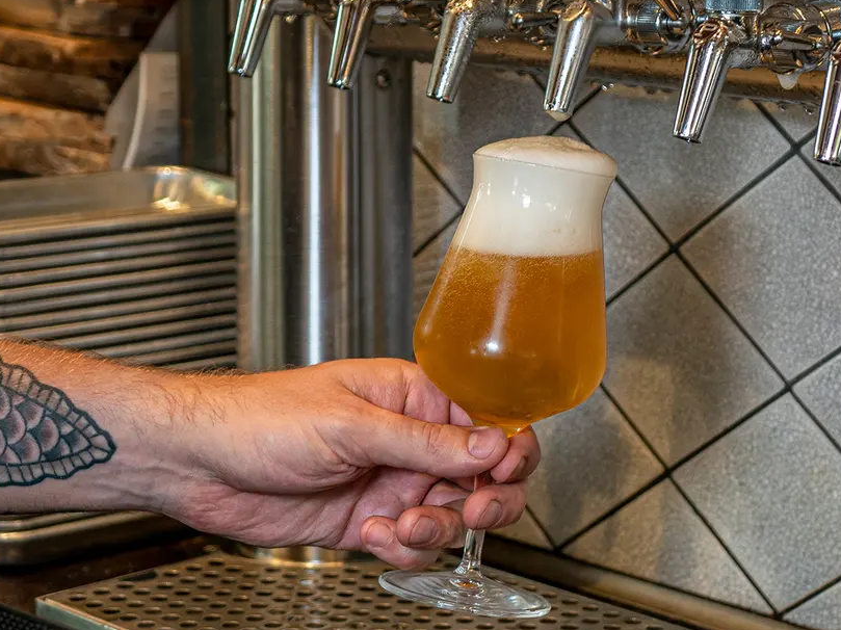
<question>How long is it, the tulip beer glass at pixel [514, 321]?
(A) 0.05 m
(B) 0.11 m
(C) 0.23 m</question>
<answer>C</answer>
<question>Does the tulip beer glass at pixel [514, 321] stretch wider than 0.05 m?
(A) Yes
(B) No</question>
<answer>A</answer>
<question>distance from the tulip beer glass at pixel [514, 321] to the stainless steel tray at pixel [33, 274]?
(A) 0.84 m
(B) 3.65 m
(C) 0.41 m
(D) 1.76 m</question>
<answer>C</answer>
